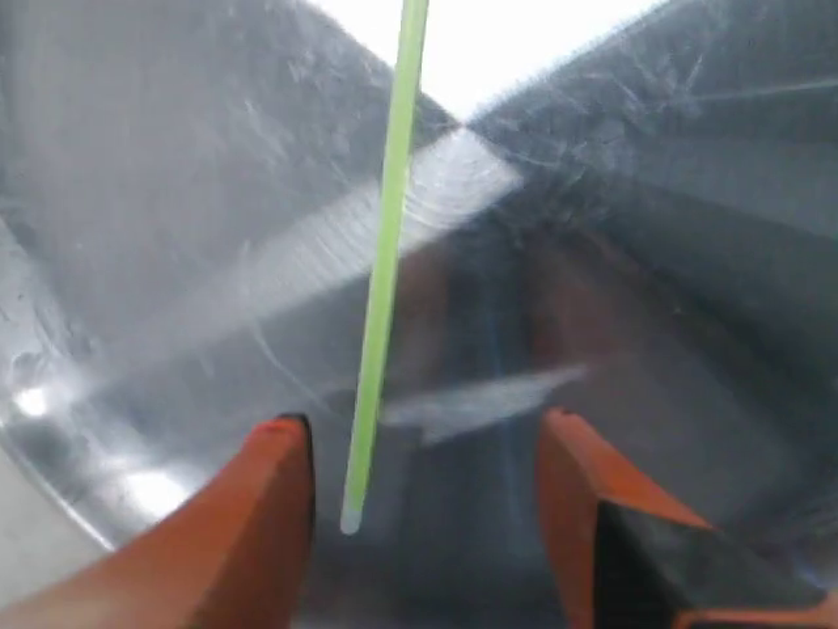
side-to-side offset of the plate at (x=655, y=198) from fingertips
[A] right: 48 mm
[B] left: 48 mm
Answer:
[A] right: 48 mm
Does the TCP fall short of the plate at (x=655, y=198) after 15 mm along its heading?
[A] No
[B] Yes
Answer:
[B] Yes
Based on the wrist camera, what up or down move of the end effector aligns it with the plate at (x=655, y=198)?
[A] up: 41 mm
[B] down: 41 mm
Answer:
[A] up: 41 mm
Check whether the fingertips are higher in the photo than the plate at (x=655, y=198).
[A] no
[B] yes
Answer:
[A] no
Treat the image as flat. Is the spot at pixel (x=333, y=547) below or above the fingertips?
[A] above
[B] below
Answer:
[B] below
